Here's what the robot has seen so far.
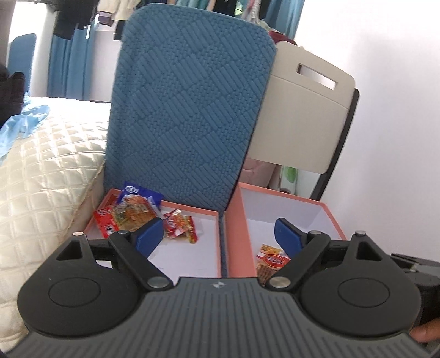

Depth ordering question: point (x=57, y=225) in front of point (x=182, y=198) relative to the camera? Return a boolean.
true

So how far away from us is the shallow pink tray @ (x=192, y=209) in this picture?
Somewhere near 55.0 cm.

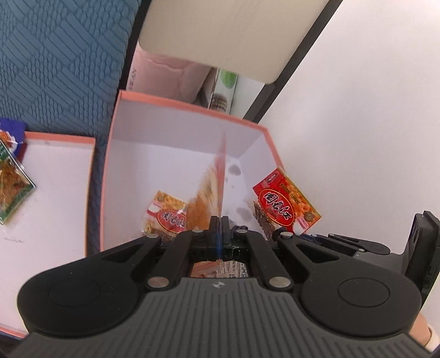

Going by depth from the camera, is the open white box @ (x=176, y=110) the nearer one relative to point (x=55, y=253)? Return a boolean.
false

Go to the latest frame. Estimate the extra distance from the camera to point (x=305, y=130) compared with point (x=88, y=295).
The gap is 52.6 cm.

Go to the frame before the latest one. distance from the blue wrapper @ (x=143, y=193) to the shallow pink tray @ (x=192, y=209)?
That's roughly 14.1 cm.

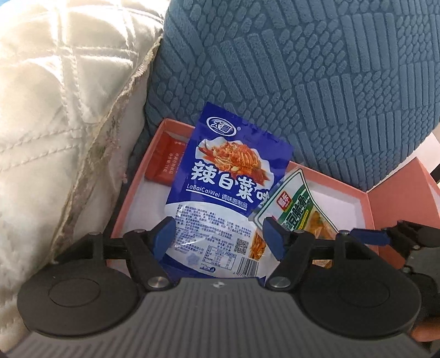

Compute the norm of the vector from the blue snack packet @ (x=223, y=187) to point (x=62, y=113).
Roughly 14.5 cm.

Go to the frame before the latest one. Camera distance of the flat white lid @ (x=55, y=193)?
Somewhere near 25.7 cm.

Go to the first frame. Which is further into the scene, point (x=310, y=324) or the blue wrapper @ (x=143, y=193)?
The blue wrapper @ (x=143, y=193) is deeper.

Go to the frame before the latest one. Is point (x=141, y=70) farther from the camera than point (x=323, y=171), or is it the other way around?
Point (x=141, y=70), it's more distant.

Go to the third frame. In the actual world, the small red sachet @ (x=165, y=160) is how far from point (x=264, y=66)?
Close to 12.7 cm.

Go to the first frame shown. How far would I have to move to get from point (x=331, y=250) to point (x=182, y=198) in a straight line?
About 49.1 cm, straight-line.

